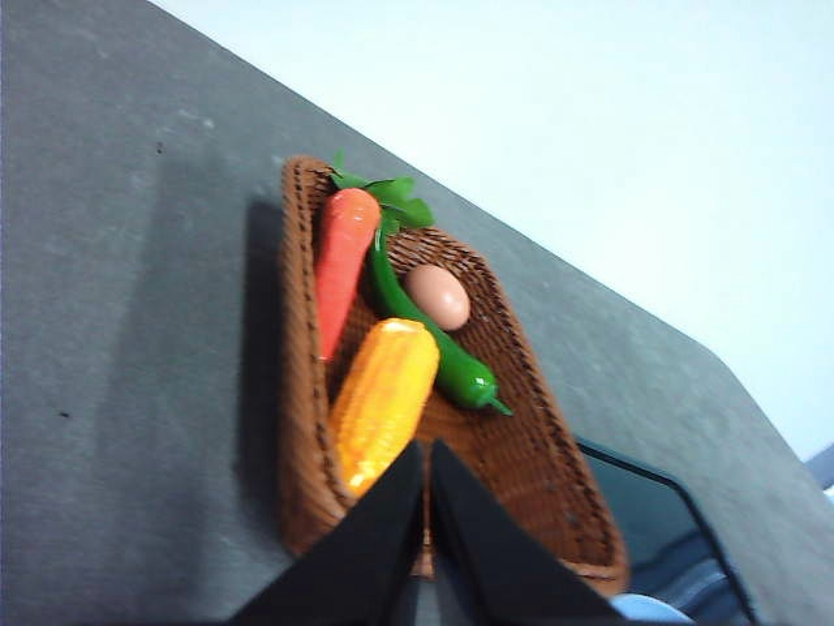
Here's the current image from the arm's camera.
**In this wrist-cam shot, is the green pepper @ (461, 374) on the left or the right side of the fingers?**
Right.

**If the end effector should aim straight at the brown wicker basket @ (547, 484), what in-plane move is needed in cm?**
Right: 7.1 cm, then down: 14.8 cm.

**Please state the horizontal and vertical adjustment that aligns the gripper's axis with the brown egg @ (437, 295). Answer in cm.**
Right: 0.7 cm, then down: 7.1 cm.

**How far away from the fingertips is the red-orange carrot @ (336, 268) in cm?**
25.3 cm.

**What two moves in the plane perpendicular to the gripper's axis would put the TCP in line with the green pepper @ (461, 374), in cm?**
Right: 2.2 cm, then down: 10.3 cm.

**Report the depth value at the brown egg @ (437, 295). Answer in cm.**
44.4 cm.

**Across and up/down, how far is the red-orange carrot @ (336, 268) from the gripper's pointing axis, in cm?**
Left: 5.6 cm, then down: 3.0 cm.

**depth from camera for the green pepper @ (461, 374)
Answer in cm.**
39.0 cm.

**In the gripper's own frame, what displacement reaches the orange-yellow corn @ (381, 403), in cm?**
Left: 2.3 cm, then down: 6.8 cm, then forward: 14.4 cm.

